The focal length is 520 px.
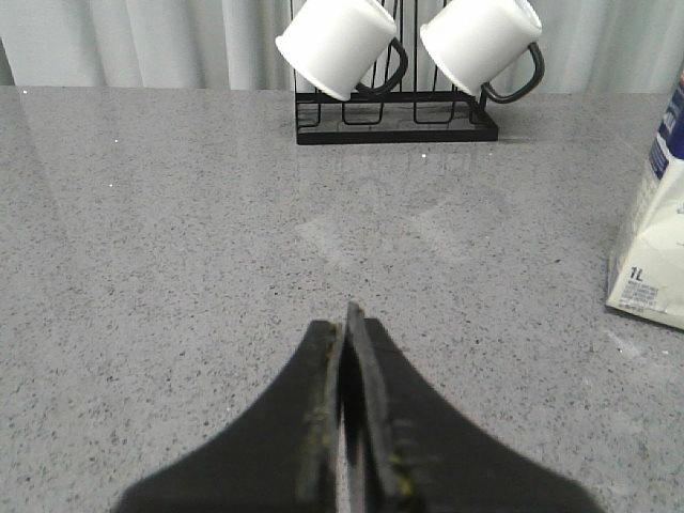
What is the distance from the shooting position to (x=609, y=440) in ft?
0.903

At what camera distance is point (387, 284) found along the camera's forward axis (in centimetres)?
37.9

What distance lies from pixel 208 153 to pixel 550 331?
0.383 m

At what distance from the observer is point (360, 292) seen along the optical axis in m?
0.370

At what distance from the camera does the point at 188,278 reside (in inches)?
15.02

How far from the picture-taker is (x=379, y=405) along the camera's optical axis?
0.080 m

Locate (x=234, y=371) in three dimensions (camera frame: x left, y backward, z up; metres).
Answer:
(0.064, -0.310, -0.082)

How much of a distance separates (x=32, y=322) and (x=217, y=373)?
0.133m

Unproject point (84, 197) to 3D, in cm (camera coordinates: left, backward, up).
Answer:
(23.3, -47.7, 3.2)

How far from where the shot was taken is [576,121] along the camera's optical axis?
0.659 meters

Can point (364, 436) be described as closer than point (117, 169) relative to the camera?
Yes

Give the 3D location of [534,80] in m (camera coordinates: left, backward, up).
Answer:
(-0.191, -0.526, 0.152)

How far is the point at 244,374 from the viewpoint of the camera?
30.8 cm

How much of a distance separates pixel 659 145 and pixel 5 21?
2.421 feet

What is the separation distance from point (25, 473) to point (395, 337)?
21.0 centimetres

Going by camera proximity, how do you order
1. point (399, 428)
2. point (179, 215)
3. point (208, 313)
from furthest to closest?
1. point (179, 215)
2. point (208, 313)
3. point (399, 428)

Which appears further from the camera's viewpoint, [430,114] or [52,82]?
[52,82]

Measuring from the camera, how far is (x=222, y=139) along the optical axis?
0.589 m

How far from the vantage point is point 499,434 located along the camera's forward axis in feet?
0.909

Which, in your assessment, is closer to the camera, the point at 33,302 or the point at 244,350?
the point at 244,350

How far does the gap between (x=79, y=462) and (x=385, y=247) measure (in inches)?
9.79

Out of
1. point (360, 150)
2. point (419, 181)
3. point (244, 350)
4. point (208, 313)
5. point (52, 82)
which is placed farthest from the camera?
point (52, 82)

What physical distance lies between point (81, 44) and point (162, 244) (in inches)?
16.63
